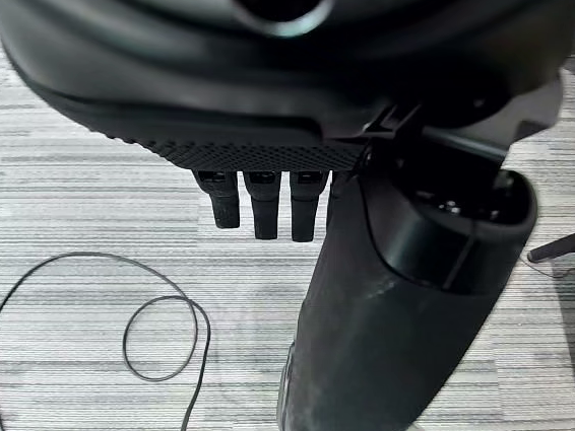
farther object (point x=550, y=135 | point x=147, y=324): point x=550, y=135
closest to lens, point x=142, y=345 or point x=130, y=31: point x=130, y=31
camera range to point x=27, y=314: 54 cm
